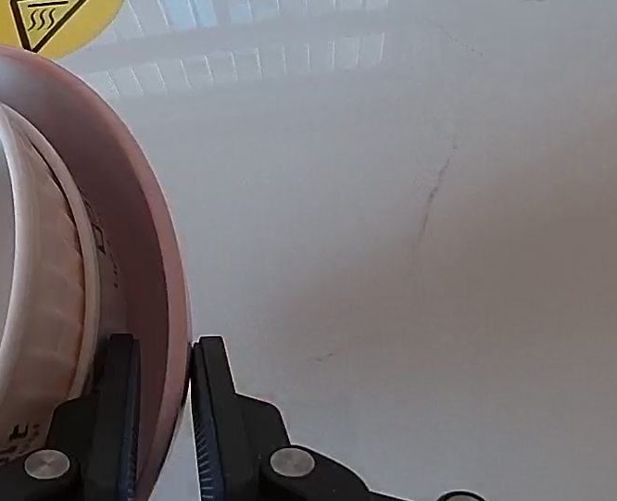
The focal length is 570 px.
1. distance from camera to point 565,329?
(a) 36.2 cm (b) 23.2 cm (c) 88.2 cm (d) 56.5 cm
b
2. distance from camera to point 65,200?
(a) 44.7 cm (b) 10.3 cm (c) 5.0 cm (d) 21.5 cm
b
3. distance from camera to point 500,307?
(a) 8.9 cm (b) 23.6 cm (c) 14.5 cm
b
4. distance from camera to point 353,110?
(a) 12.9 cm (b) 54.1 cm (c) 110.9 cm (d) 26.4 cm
d
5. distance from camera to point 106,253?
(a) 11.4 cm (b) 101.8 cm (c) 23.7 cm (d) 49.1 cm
a
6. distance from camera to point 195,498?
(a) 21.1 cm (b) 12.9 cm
a
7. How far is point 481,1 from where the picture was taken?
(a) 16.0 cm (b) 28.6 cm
b
